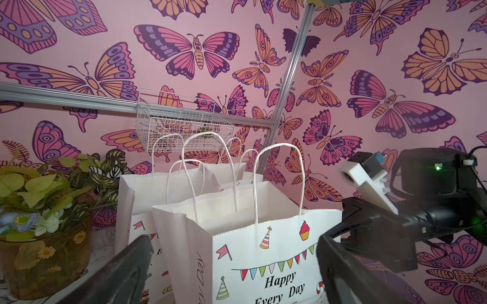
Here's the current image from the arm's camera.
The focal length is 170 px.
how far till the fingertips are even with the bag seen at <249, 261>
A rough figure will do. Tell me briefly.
Estimated 7 cm.
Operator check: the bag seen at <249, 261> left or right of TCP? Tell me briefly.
Easy: right.
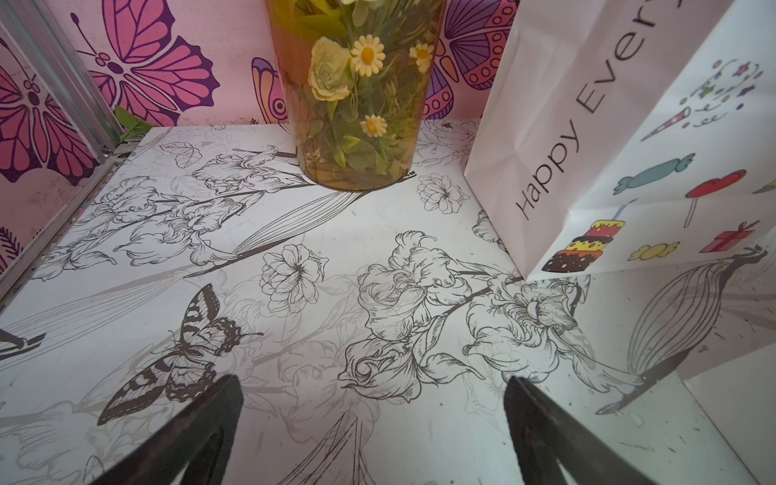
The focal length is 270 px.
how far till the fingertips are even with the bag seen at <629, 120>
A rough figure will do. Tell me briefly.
Estimated 8 cm.
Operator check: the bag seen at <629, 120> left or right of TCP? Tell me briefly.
Easy: right.
